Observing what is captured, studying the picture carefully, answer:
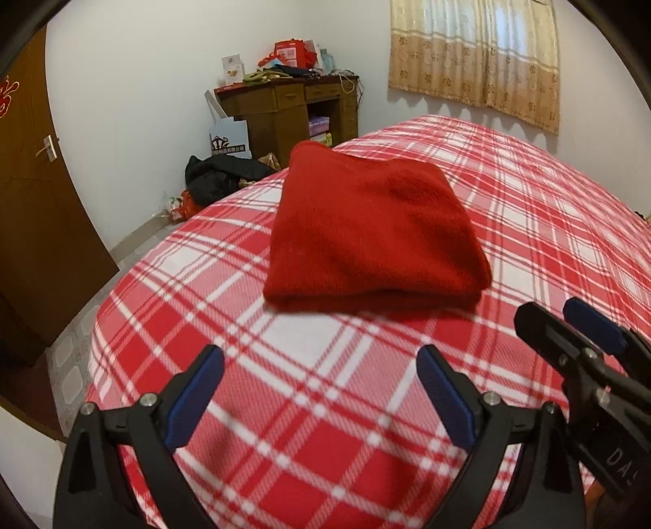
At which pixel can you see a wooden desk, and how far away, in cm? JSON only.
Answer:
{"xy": [293, 110], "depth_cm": 133.2}

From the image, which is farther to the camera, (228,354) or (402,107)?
(402,107)

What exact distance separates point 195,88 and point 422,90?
1715 mm

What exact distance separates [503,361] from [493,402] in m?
0.099

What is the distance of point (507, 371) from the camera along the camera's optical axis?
0.126 metres

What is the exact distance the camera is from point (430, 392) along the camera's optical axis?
93mm

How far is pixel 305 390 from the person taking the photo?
138 millimetres

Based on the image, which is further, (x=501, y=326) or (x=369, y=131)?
(x=369, y=131)

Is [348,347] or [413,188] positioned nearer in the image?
[348,347]

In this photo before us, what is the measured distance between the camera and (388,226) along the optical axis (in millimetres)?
183

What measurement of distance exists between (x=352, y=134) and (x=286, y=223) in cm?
219.7

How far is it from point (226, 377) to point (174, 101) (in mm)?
1780

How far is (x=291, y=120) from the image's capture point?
4.487 ft

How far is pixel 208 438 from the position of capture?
0.117 metres

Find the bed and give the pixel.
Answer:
(549, 228)

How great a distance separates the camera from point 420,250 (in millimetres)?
167

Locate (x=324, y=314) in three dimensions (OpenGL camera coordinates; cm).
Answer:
(0.4, -2.6, -17.3)

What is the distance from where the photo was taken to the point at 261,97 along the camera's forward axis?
3.986 feet

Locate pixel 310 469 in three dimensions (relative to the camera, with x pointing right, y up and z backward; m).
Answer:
(-0.004, -0.104, -0.106)
